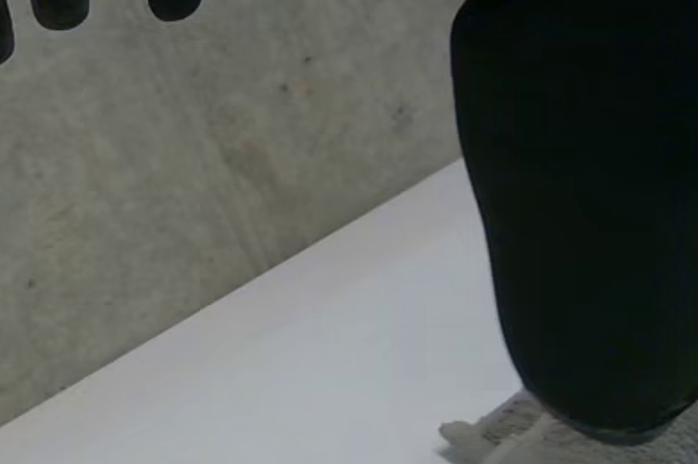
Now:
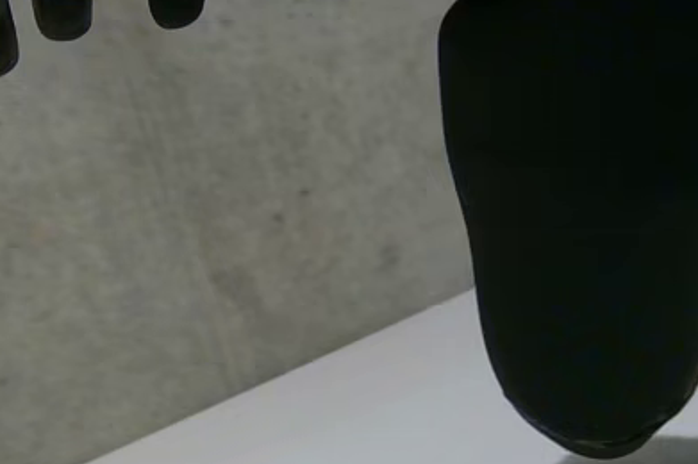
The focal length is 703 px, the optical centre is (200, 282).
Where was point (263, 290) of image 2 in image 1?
[277, 164]
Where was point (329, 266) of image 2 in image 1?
[341, 133]
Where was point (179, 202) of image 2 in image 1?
[182, 83]
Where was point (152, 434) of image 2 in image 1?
[185, 319]
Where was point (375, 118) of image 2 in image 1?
out of view
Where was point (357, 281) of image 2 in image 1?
[371, 145]
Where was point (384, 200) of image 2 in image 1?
[390, 59]
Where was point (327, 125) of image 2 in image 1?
out of view
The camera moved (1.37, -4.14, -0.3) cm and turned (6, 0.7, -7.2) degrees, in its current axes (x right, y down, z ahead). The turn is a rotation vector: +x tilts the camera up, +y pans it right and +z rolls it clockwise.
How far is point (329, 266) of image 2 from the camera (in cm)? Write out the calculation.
Same point in image 1: (341, 133)
Lens distortion: small
With the camera's turn undone = (341, 133) rotated by (-6, -0.7, 7.2) degrees = (343, 226)
Shift in y = 226 − 266 = -40 px
Pixels from centre = 226 − 282 = -56 px
Depth = (focal length × move down − pixels from centre × move ahead) / shift = (703 × (-4.14) − (-56) × (-0.3)) / (-40) = (-2910.42 − 16.8) / (-40) = -2927.22 / (-40) = 73.2 cm
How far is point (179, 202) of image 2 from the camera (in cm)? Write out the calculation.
Same point in image 1: (182, 83)
Lens distortion: small
With the camera's turn undone = (182, 83) rotated by (-6, -0.7, 7.2) degrees = (194, 159)
Shift in y = 159 − 202 = -43 px
Pixels from centre = 159 − 282 = -123 px
Depth = (focal length × move down − pixels from centre × move ahead) / shift = (703 × (-4.14) − (-123) × (-0.3)) / (-43) = (-2910.42 − 36.9) / (-43) = -2947.32 / (-43) = 68.5 cm
